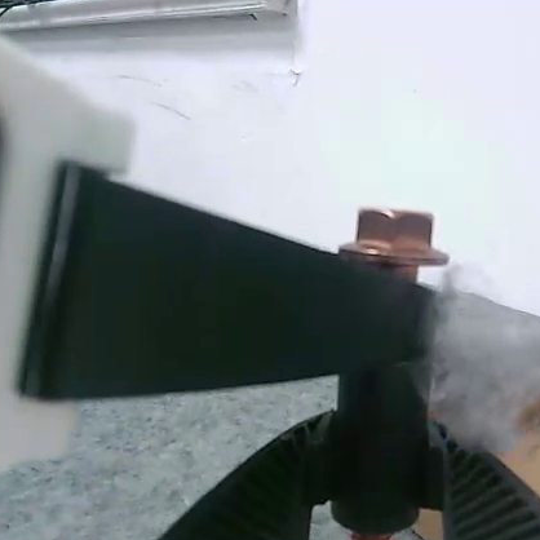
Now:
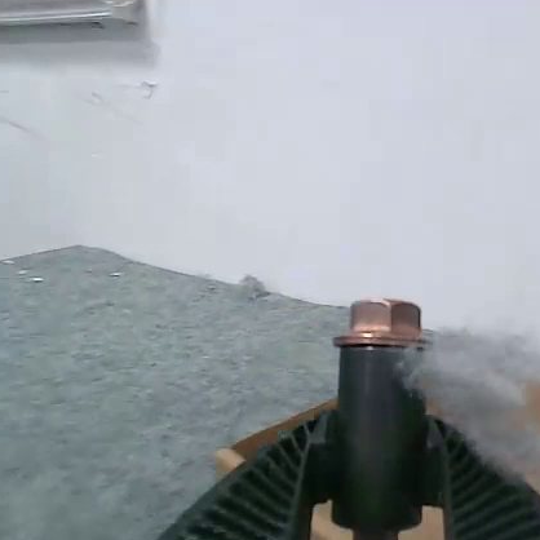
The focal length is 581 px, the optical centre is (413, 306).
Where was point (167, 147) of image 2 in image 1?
[309, 133]
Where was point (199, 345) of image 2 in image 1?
hidden
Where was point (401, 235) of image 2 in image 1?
[530, 221]
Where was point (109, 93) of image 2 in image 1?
[259, 82]
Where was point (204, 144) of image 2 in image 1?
[343, 129]
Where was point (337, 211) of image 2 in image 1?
[467, 195]
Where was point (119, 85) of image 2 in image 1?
[269, 74]
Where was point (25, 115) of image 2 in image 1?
[184, 102]
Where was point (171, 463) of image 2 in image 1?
hidden
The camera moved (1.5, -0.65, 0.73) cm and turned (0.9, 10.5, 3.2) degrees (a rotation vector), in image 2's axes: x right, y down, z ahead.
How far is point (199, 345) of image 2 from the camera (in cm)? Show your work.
In image 1: hidden, so can't triangulate
Depth ≈ 45.3 cm
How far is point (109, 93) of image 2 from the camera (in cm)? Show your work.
In image 1: (259, 82)
Lens distortion: small
With the camera's turn undone = (259, 82) rotated by (-0.9, -10.5, -3.2) degrees = (126, 89)
Disparity in x = 126 − 109 = 17 px
Pixels from centre = 126 − 413 = -287 px
Depth = (focal length × move right − pixels from centre × move ahead) ÷ disparity = (581 × 1.5 − (-287) × 0.73) ÷ 17 = (871.5 − (-209.51)) ÷ 17 = 1081.01 ÷ 17 = 63.6 cm
